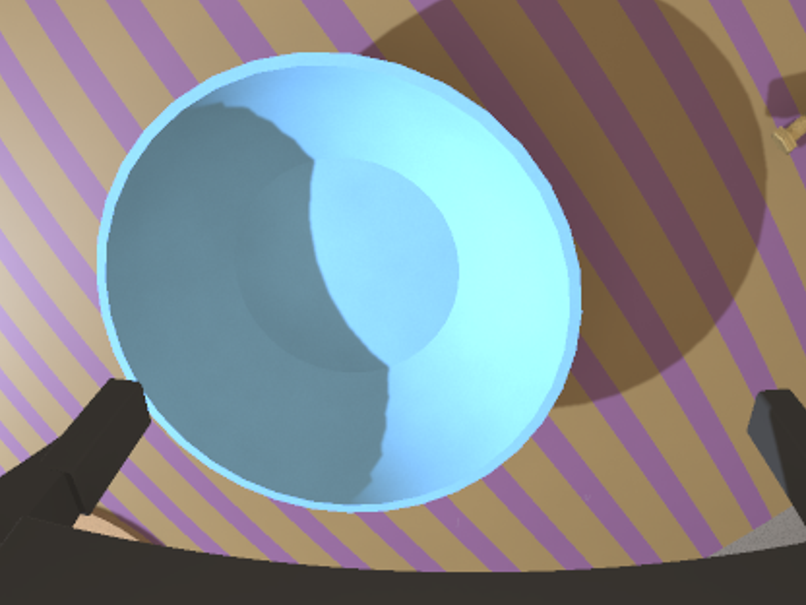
Query: From the wrist cam's point of view, where is pixel (558, 454) relative to the gripper's aim, horizontally and vertically? (in millimetres)
Result: Right by 37 mm, then down by 76 mm
Query: Quick one: gripper-relative move to the bolt, all three components? (in millimetres)
Result: Right by 106 mm, then up by 40 mm, then forward by 82 mm
Query: Break down the path from the hand to pixel (731, 454) into its three gripper-frame parts. (in millimetres)
Result: Right by 104 mm, then down by 82 mm, then forward by 84 mm
Query: From the jaws, how far left or right is the bowl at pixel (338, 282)? (in millimetres)
Result: Left by 34 mm
Query: How much more forward travel do the fingers need to be level with the bowl? (in millimetres)
Result: 82 mm
